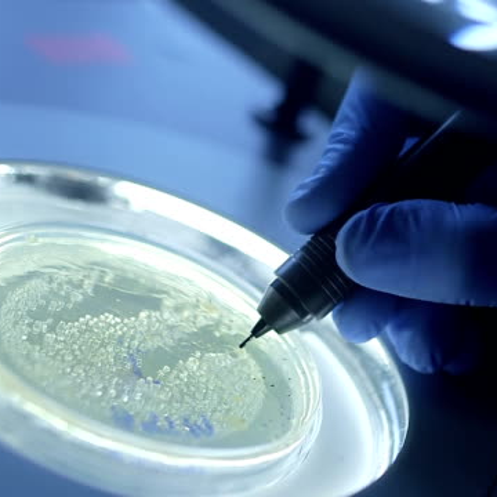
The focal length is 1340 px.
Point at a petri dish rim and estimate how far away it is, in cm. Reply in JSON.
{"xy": [72, 416], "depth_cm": 27.2}
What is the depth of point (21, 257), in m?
0.329
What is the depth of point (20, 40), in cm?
42.2
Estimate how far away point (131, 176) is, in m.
0.370
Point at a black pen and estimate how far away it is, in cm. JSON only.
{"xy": [392, 184], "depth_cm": 33.2}
